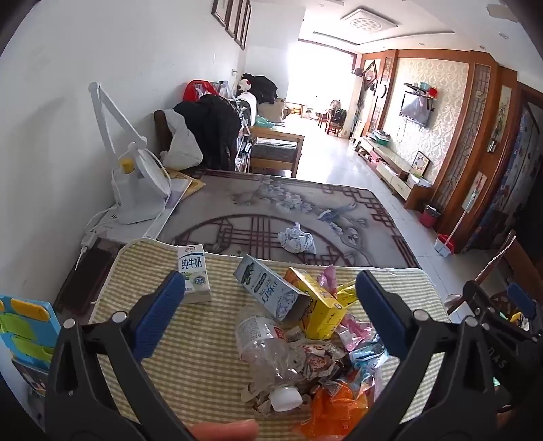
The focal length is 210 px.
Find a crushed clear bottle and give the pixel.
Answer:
(264, 342)

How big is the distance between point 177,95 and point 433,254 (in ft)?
8.36

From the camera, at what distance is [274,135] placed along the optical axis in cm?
202.9

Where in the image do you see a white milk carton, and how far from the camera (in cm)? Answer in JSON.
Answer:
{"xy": [193, 273], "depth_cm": 33.9}

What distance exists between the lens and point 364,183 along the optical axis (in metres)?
2.75

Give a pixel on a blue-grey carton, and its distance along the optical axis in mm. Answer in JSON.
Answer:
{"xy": [271, 288], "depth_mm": 294}

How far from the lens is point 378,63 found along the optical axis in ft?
10.87

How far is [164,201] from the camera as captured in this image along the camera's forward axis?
52.6 centimetres

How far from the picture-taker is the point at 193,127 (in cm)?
73.4

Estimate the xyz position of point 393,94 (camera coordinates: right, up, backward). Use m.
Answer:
(2.369, 2.274, -3.014)

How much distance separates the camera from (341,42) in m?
3.48

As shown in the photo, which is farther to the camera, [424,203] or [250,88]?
[250,88]

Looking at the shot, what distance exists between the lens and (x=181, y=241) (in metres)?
0.44

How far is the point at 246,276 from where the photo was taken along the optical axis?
13.54 inches

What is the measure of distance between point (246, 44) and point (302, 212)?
3201mm

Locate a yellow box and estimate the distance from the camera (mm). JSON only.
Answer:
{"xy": [322, 312], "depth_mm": 248}

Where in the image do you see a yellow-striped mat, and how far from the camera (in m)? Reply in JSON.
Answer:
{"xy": [176, 366], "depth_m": 0.230}

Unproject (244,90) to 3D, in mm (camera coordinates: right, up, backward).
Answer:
(-389, 1838, -2736)

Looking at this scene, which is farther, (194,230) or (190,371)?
(194,230)

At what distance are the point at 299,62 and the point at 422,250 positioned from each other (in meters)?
4.74

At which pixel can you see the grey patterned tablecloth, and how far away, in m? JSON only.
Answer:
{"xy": [271, 210], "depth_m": 0.589}

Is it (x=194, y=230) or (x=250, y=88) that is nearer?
(x=194, y=230)

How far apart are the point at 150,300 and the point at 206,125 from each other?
0.82 metres
